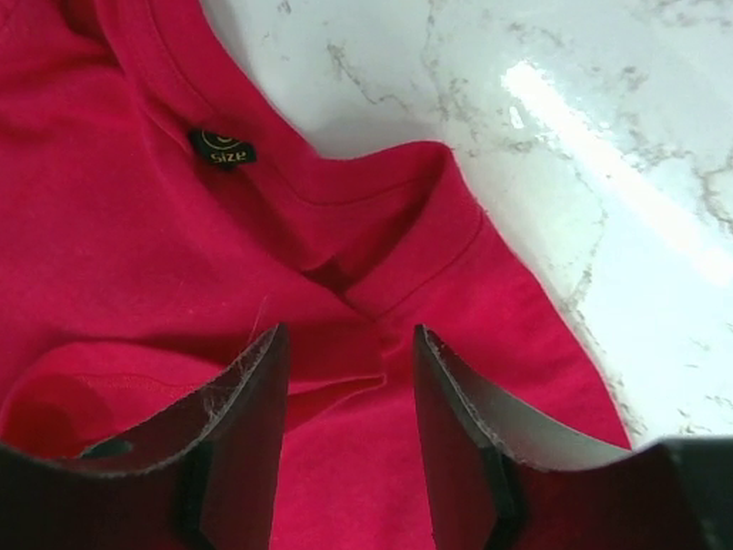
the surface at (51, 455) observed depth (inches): 8
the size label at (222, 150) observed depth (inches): 6
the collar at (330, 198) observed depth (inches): 7
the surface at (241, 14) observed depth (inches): 6
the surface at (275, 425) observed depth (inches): 5
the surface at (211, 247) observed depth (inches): 7
